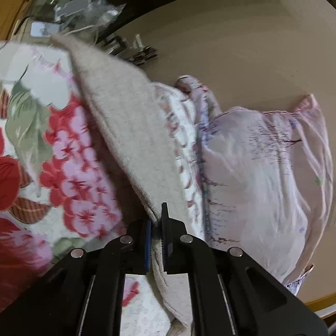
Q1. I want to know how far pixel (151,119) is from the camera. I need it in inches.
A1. 5.7 in.

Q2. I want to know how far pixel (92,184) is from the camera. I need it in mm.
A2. 82 mm.

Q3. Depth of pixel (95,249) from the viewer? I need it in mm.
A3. 78 mm.

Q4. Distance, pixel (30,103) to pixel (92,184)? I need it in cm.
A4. 5.6 cm.

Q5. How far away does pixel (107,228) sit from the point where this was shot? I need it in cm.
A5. 8.9 cm.

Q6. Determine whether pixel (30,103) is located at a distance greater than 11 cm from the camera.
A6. No.

